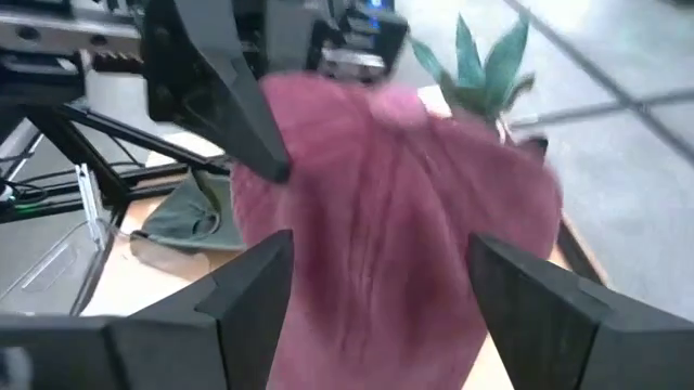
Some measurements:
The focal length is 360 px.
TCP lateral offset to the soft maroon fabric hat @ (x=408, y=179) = Right: 0.9 centimetres
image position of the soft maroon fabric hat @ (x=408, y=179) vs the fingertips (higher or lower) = Higher
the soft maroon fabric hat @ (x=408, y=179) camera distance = 11.2 centimetres
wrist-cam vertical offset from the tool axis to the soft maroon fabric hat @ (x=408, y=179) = Up: 2.1 centimetres
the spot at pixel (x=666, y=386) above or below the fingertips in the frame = Below
